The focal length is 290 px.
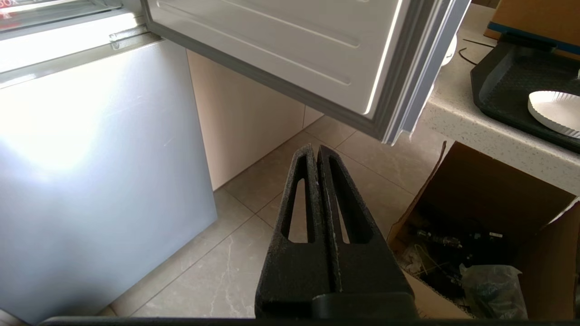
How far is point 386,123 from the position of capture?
15.72 inches

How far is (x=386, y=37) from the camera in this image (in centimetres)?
34.2

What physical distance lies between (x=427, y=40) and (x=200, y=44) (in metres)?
0.43

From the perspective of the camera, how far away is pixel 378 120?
1.333 ft

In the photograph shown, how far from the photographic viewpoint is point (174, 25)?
593mm

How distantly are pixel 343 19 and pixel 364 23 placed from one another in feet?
0.10

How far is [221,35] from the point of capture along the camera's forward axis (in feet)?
1.71

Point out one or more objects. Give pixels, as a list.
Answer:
- white plate [554, 111]
- open cardboard box [489, 226]
- counter [480, 131]
- black tray [502, 85]

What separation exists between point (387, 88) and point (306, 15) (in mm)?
148

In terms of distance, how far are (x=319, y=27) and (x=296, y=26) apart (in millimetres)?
41

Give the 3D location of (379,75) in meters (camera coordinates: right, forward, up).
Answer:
(0.113, 0.372, 0.113)

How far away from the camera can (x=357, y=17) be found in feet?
1.16

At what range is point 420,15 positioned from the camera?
12.05 inches

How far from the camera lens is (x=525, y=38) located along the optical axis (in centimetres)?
60.8

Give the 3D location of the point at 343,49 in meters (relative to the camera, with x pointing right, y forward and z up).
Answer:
(0.069, 0.386, 0.152)
